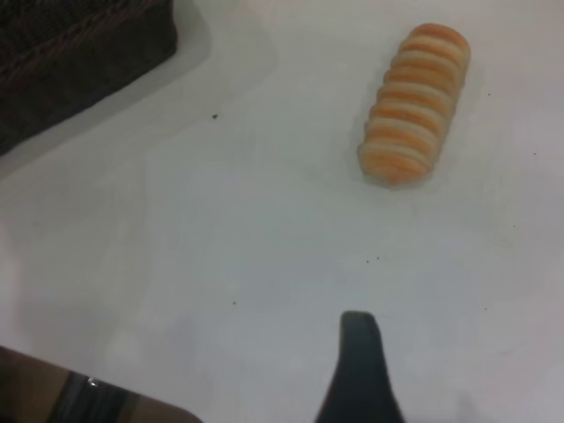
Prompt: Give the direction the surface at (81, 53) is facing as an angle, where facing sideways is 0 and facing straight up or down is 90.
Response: 3 deg.

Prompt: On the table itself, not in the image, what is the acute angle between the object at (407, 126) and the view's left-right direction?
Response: 67 deg.

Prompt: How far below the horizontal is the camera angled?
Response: 69 deg.

